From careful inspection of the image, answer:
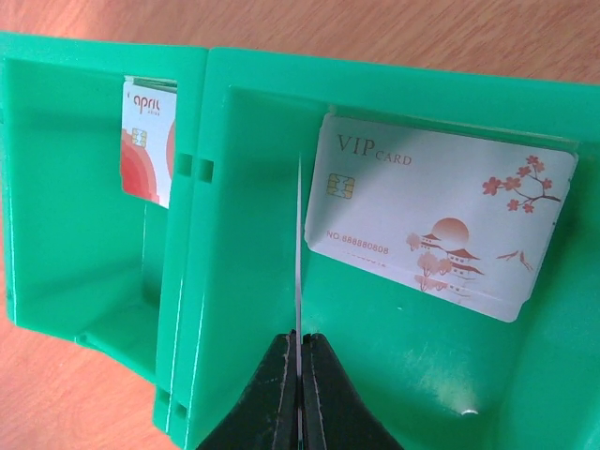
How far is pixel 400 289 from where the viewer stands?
167 mm

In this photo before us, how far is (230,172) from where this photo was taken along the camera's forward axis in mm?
111

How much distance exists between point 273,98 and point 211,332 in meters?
0.081

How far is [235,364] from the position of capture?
149 millimetres

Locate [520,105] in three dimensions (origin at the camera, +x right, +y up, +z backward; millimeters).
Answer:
(44, 23, -72)

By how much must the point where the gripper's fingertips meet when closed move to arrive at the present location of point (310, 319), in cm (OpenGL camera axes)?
(0.6, -1.7, -9.7)

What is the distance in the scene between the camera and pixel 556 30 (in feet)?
0.423

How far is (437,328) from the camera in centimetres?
16.2

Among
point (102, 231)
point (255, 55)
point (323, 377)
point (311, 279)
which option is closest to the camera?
point (323, 377)

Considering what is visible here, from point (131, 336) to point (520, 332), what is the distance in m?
0.205

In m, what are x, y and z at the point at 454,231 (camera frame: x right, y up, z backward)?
(0.058, -0.003, -0.135)

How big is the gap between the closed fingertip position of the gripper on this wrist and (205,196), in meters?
0.053

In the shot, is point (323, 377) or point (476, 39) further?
point (476, 39)

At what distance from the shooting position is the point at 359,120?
5.72 inches

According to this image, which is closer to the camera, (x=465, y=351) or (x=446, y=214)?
(x=446, y=214)

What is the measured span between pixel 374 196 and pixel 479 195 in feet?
0.123

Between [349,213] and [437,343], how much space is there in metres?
0.072

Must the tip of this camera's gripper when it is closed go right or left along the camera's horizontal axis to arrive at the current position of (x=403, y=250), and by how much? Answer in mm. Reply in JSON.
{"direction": "right", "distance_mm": 41}

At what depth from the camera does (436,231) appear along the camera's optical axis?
138 mm

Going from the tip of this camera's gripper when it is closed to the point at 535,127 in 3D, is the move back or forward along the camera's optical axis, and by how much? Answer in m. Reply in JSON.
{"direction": "back", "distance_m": 0.024}

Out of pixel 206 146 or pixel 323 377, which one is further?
pixel 206 146

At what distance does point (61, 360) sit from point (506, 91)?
0.390m

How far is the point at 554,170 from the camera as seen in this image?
0.117 metres

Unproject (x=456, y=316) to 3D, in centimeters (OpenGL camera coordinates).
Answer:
(6.8, -4.0, -15.7)

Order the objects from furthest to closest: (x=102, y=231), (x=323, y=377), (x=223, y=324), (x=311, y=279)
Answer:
1. (x=102, y=231)
2. (x=311, y=279)
3. (x=223, y=324)
4. (x=323, y=377)

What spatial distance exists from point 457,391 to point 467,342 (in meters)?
0.025

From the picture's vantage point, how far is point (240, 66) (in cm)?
10.0
